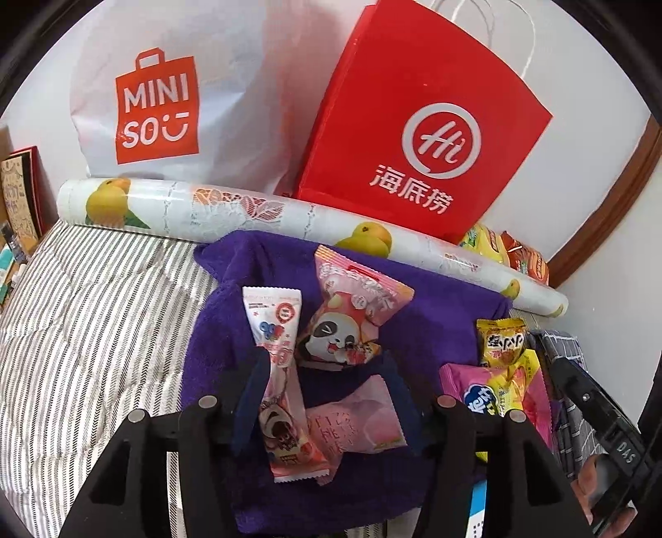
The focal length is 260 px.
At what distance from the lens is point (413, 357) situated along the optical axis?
0.218 metres

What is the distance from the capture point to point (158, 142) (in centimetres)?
15.4

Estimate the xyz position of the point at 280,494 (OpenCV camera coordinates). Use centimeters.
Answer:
(-2.5, 11.7, 10.7)

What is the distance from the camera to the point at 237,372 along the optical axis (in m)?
0.088

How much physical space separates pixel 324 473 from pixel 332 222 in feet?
0.612

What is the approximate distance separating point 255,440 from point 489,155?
32.2 cm

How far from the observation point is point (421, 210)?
26.5cm

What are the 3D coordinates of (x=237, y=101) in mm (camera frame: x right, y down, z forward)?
(-67, -142, 147)

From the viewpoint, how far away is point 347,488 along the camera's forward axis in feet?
0.391

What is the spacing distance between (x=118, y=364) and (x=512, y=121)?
0.409 meters

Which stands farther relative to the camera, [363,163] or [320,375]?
[363,163]

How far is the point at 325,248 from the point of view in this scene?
19.6 centimetres

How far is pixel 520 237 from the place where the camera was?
43.9cm

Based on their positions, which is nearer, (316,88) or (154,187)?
(154,187)

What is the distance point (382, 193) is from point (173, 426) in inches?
10.31

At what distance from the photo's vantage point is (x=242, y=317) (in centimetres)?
14.9

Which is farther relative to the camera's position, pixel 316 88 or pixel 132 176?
pixel 316 88
